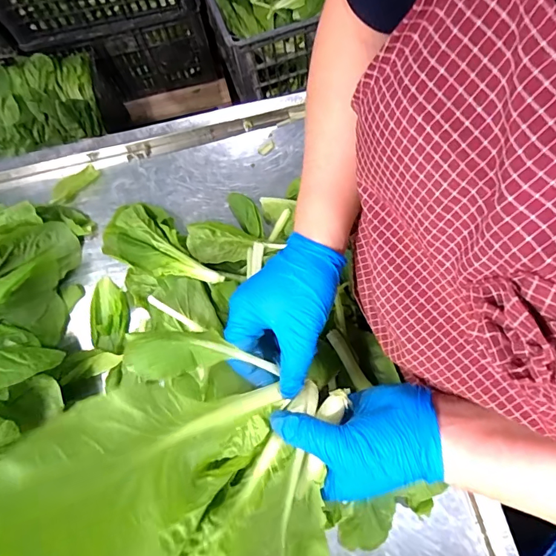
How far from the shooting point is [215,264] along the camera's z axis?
19.65 inches

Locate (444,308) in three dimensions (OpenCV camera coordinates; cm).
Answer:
(11.4, 2.0, 28.7)

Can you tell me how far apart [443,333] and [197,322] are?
264mm

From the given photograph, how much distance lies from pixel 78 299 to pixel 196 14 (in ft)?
3.26

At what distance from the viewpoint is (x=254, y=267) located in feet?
1.64

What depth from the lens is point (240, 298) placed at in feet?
1.14

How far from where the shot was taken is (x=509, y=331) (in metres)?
0.21

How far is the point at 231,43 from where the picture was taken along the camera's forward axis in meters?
0.85

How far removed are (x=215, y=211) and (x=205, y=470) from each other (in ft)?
1.06

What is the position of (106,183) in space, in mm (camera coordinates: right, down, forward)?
(-225, -128, 559)

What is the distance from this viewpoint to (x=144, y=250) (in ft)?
1.67

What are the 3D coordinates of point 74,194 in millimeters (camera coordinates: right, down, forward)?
(-263, -111, 553)

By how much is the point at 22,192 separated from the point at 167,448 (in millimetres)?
447

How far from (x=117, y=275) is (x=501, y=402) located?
17.81 inches

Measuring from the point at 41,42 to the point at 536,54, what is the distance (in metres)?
1.37

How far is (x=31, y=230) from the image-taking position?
50.2 cm

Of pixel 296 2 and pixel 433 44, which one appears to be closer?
pixel 433 44

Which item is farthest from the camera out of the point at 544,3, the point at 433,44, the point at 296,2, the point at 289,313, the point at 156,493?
the point at 296,2

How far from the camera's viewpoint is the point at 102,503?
0.27m

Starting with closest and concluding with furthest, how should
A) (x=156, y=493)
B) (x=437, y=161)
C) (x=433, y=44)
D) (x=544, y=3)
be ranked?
(x=544, y=3)
(x=433, y=44)
(x=437, y=161)
(x=156, y=493)

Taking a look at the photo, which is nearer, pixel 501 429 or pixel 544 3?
pixel 544 3

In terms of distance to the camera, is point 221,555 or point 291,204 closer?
point 221,555

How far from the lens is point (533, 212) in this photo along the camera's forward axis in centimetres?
17.0
